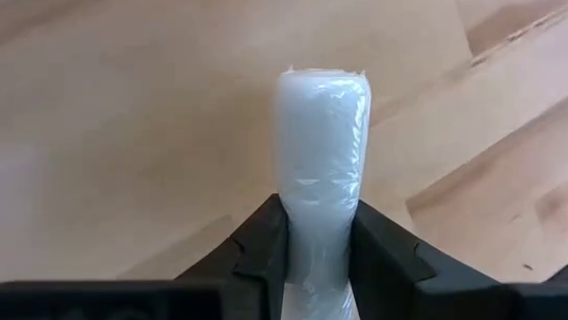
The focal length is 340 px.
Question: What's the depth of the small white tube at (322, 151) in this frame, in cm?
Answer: Approx. 8cm

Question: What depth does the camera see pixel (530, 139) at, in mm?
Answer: Approx. 173mm

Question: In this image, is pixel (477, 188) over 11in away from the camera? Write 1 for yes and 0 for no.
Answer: 0

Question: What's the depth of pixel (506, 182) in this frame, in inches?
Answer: Approx. 7in

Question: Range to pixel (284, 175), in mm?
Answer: Approx. 90mm

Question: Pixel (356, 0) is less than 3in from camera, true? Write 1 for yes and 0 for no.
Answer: 0

